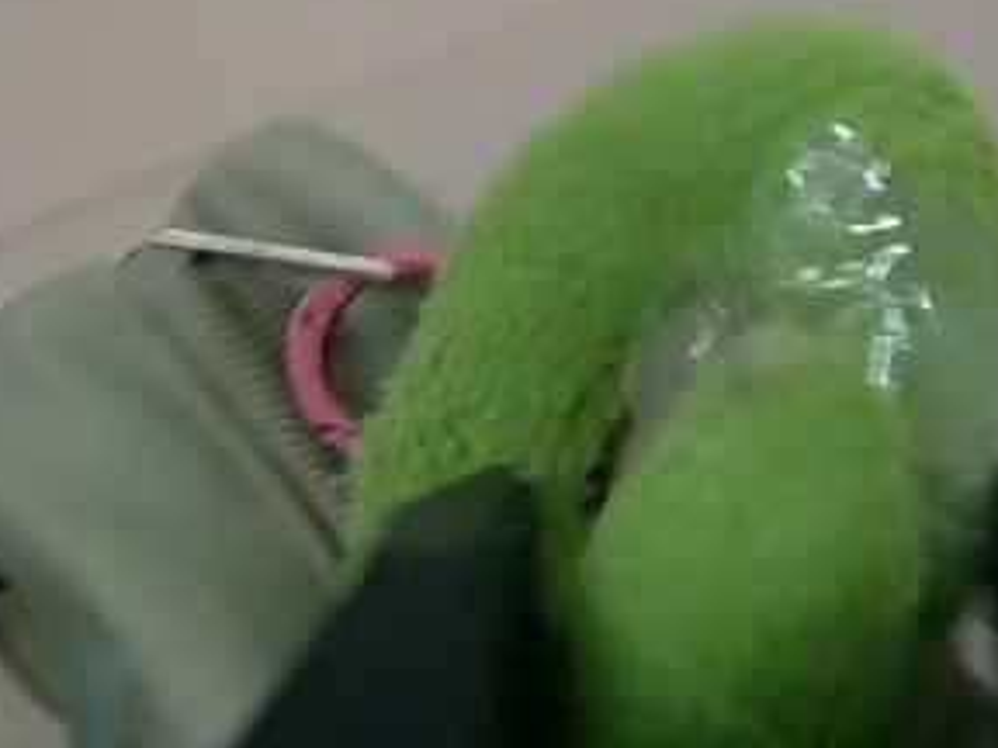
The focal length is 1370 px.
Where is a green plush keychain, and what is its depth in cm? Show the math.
Pixel: (722, 313)
Endpoints: (418, 334), (957, 603)
Size in the image = sqrt((957 - 418)^2 + (603 - 334)^2) = 602 px
Actual size: about 4.4 cm
Depth = focal length * actual size / size in the image = 1370 * 4.4 / 602 = 10.0 cm
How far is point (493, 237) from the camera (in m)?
0.101
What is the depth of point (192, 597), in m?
0.123
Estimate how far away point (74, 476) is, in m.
0.131
